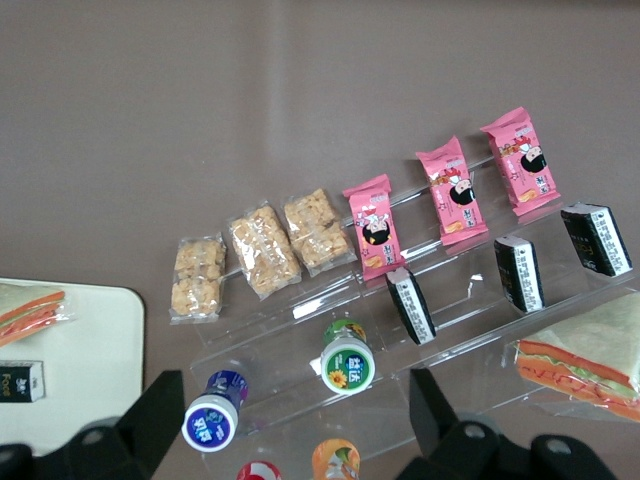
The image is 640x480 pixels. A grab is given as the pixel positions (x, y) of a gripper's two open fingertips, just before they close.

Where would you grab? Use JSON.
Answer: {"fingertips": [[387, 312], [429, 295]]}

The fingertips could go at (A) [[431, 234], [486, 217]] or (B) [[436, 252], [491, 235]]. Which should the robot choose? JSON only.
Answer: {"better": "A", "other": "off_balance"}

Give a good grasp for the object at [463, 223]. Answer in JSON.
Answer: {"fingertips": [[413, 200], [481, 195]]}

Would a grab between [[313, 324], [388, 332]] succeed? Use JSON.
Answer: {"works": false, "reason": "slips"}

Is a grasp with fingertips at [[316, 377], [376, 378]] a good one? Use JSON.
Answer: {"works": true}

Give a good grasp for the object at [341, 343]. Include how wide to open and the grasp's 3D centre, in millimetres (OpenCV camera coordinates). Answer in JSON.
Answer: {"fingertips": [[312, 360], [381, 354]], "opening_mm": 75, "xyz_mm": [24, 127, 417]}

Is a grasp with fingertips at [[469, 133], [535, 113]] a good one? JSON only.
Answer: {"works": false, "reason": "off_balance"}

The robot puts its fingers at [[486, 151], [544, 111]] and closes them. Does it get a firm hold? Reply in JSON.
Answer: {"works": false, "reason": "off_balance"}

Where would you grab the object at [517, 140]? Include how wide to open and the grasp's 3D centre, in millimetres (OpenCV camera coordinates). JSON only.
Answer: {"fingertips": [[483, 180], [549, 160]], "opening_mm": 88, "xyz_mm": [246, -90, 492]}

